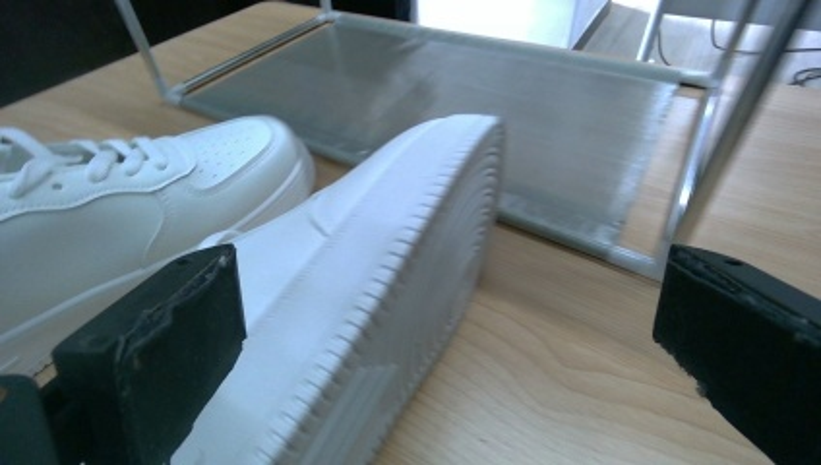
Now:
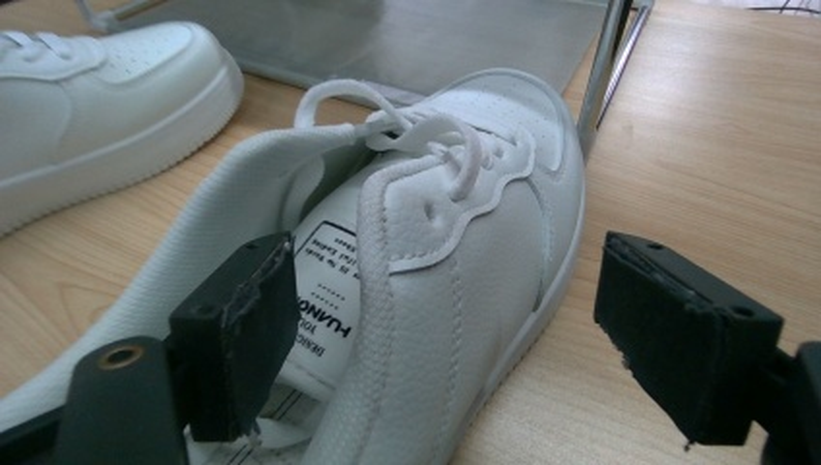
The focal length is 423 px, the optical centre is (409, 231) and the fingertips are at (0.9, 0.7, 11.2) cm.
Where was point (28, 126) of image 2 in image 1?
[124, 237]
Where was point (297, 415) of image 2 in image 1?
out of view
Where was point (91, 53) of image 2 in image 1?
[184, 160]
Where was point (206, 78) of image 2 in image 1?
[283, 174]
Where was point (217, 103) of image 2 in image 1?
[292, 197]
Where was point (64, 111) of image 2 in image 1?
[157, 220]
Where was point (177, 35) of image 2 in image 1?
[258, 133]
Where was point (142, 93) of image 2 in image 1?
[226, 196]
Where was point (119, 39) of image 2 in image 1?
[203, 138]
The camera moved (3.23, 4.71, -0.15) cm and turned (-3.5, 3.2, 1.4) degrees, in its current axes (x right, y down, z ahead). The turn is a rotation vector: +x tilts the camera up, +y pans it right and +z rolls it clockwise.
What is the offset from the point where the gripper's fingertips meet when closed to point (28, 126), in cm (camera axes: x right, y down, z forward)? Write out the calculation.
In image 1: (124, 237)
Lens distortion: small
With the camera's turn undone = (124, 237) rotated by (3.5, -3.2, -1.4) degrees = (88, 218)
Shift in y = 218 - 126 = 92 px
Pixels from centre = 218 - 231 = -13 px
Depth = (focal length * move down - pixels from centre * move ahead) / shift = (423 * 4.71 - (-13) * (-0.15)) / 92 = (1992.33 - 1.95) / 92 = 1990.38 / 92 = 21.6 cm
Right of the camera: about -19.7 cm
Down from the camera: about -5.4 cm
From the fingertips = (right, down, depth) - fingertips = (-19.7, -5.4, 21.6) - (0.9, 0.7, 11.2) = (-20.6, -6.1, 10.4) cm
Between the fingers? no
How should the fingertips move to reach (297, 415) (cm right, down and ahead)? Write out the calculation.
In image 1: out of view, so can't triangulate
Depth: about 12.2 cm
Right of the camera = (x - centre x) * depth / focal length = (297 - 409) * 12.2 / 423 = -3.2 cm
Down from the camera = (y - centre y) * depth / focal length = (415 - 231) * 12.2 / 423 = 5.3 cm
From the fingertips = (right, down, depth) - fingertips = (-3.2, 5.3, 12.2) - (0.9, 0.7, 11.2) = (-4.1, 4.6, 1.0) cm
Between the fingers? no
